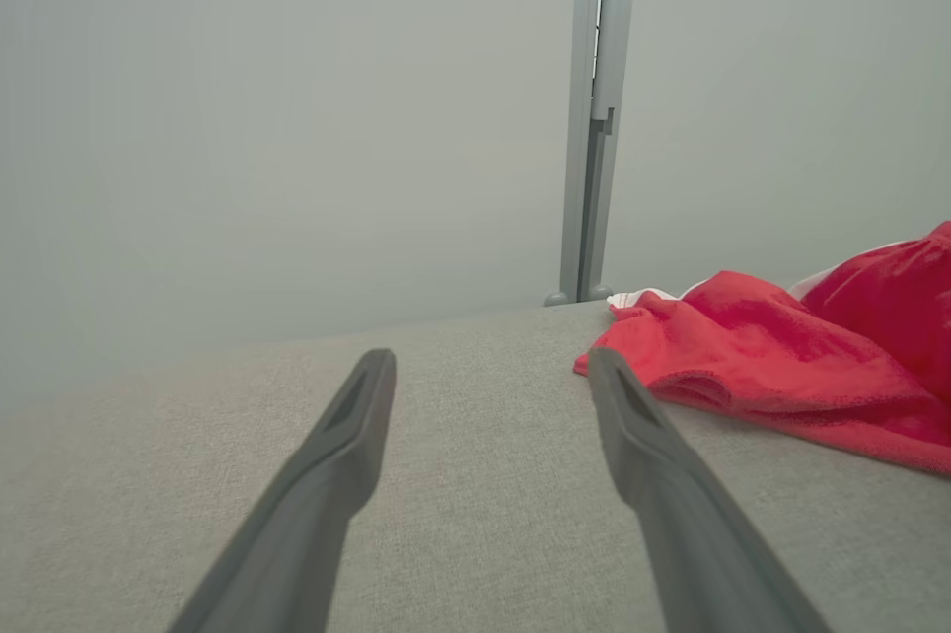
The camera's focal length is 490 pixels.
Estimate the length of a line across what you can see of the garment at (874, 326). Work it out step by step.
Actual size ≈ 11.3 cm
Edges: (844, 448), (895, 245)
Size in the image = √((895 - 844)² + (448 - 245)²) = 209 px
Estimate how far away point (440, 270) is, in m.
0.659
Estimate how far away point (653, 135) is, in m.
0.643
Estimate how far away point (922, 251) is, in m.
0.244
